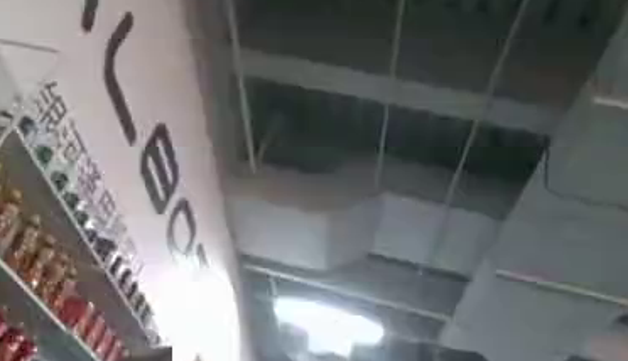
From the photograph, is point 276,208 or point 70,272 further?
point 276,208

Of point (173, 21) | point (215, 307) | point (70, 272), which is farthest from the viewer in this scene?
point (215, 307)

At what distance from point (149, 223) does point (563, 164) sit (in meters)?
1.742

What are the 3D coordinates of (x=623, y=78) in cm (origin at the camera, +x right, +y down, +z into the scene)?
(89.4, -29.2, 168.6)

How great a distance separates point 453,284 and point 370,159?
44.20 inches

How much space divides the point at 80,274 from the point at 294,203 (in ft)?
4.767

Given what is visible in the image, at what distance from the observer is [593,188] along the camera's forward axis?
2.063 metres

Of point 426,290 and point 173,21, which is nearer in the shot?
point 173,21

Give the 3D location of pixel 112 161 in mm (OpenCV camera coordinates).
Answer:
(-800, -76, 2133)

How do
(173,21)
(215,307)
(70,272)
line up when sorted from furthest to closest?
(215,307) > (173,21) > (70,272)

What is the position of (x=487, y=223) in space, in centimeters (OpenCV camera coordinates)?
(87.5, 22.4, 287.1)

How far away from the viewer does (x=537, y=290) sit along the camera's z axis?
2771 millimetres

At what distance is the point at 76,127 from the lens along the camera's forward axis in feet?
6.178

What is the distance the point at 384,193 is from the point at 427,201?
23.9 cm

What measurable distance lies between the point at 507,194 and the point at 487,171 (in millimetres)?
220

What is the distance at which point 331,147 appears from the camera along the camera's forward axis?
3.282 meters

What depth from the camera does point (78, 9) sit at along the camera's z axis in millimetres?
1771

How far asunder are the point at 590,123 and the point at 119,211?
1769mm

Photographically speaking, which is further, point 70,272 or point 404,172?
point 404,172

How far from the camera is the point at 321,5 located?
8.971ft

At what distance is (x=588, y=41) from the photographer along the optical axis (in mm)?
2408

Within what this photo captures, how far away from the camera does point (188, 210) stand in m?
2.899

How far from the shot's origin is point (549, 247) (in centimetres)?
244.4
